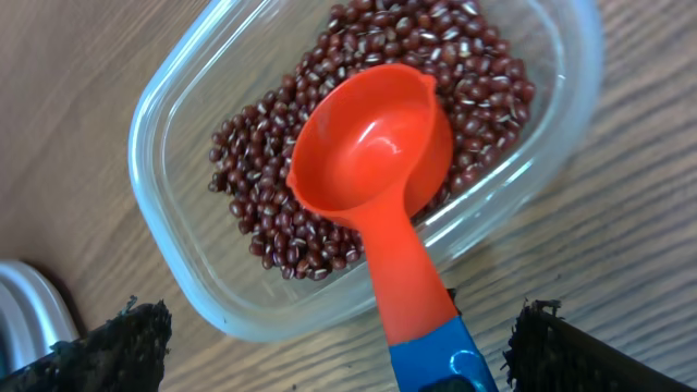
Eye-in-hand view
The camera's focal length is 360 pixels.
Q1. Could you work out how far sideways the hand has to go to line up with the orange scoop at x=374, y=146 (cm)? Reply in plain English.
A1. Centering the tool tip on the orange scoop at x=374, y=146 calls for a sideways translation of 1.2 cm right.

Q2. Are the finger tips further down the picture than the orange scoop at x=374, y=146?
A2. Yes.

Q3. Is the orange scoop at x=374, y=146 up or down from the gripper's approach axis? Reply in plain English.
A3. For pointing at the orange scoop at x=374, y=146, the required vertical shift in the end effector's frame is up.

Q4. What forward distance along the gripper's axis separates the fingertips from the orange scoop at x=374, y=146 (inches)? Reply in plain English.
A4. The remaining forward travel before the fingers are even with the orange scoop at x=374, y=146 is 3.0 in.

